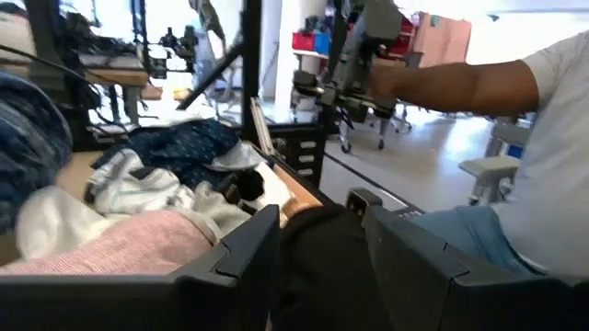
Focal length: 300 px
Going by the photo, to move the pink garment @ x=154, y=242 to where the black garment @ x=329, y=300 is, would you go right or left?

Right

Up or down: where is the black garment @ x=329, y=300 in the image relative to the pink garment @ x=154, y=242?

Down

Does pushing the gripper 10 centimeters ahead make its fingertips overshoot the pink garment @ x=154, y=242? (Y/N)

Y

